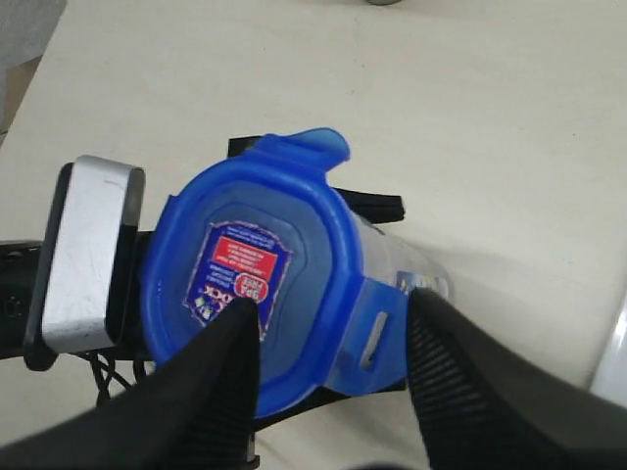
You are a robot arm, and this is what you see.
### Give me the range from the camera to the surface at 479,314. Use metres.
Roughly 0.299 metres.

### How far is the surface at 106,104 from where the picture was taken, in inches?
Maybe 20.5 inches.

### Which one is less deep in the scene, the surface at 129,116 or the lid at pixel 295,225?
It looks like the lid at pixel 295,225 is nearer.

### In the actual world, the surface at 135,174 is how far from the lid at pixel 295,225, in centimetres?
Close to 8.5 centimetres.

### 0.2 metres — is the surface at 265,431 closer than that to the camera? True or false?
false

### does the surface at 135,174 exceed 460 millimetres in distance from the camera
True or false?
false

